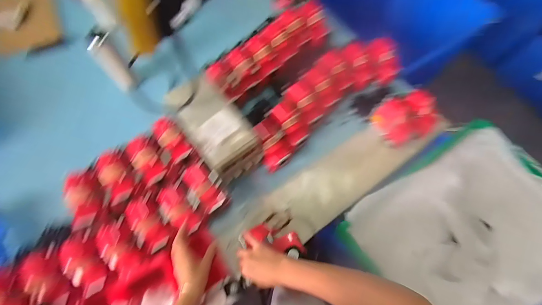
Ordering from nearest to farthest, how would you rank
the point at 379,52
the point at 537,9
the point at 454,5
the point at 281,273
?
the point at 281,273 → the point at 379,52 → the point at 454,5 → the point at 537,9

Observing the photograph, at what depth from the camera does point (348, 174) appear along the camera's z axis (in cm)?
73.3

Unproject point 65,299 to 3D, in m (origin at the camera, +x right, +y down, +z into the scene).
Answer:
(-0.463, 0.330, 0.554)

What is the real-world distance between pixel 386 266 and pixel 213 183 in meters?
0.47

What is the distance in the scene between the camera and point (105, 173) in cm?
59.2

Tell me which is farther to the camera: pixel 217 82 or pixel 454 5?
pixel 454 5

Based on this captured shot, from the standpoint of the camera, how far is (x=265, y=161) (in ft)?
2.28

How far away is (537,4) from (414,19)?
124.2 centimetres

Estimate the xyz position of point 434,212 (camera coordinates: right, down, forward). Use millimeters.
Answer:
(408, 149, 632)

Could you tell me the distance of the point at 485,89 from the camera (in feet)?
6.50

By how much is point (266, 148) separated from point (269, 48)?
33.5 cm

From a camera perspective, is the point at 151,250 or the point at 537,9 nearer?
the point at 151,250

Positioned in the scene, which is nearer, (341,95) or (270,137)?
(270,137)

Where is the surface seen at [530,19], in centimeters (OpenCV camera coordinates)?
(171.3, -88.0, 166.8)

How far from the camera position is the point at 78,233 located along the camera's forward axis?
57.8 cm

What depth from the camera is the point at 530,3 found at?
1.64 metres

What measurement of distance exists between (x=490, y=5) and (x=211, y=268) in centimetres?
243.1

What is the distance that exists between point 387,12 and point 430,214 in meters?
0.91

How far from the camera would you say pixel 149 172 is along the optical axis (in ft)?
2.04

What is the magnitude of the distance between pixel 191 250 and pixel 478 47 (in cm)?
240.8

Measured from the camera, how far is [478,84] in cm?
199.1

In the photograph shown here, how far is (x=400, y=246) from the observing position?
0.62 metres

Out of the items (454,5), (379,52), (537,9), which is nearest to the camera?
(379,52)
